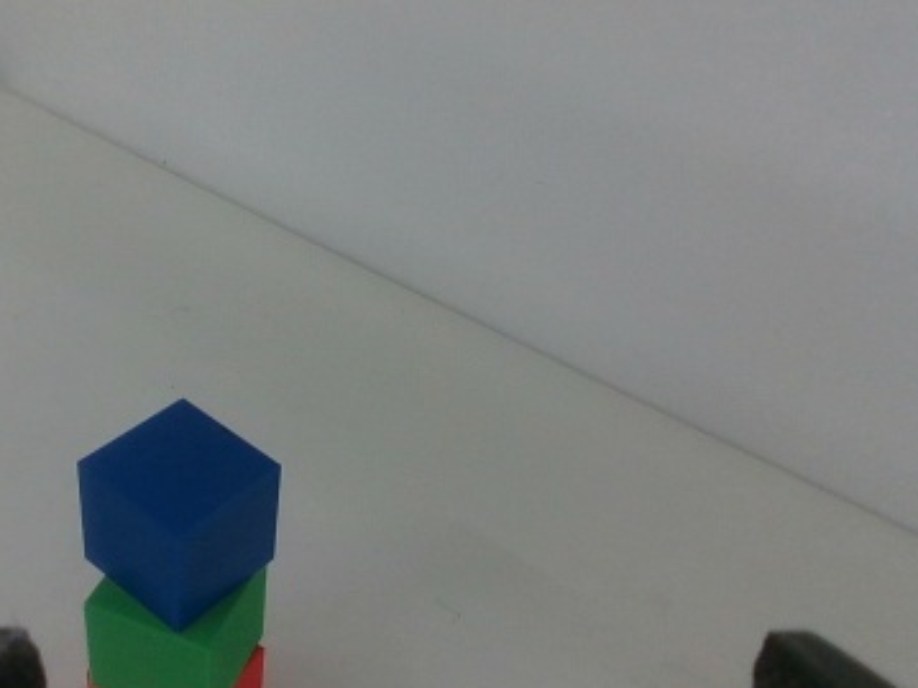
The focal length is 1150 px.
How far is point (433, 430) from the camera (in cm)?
63.4
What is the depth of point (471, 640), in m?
0.54
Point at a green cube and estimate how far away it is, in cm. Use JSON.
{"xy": [164, 668], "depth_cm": 42.3}
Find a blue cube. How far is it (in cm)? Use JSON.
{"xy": [180, 484], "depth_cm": 39.1}
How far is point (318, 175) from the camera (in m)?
0.74
